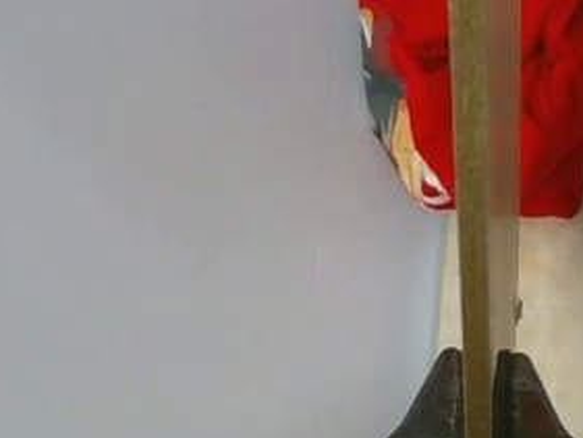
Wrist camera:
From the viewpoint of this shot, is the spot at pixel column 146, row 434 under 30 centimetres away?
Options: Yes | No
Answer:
No
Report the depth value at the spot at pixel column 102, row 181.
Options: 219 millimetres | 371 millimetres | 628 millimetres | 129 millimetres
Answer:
628 millimetres
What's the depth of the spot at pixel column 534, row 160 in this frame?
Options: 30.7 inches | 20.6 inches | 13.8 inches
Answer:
20.6 inches
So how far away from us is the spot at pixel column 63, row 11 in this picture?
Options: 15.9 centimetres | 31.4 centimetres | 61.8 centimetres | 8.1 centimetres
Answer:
61.8 centimetres
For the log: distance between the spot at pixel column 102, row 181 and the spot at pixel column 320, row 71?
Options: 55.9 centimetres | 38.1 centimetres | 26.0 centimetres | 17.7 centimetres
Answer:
17.7 centimetres
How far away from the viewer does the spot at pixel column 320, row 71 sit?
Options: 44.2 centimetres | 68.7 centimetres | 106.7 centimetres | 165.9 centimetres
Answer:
68.7 centimetres
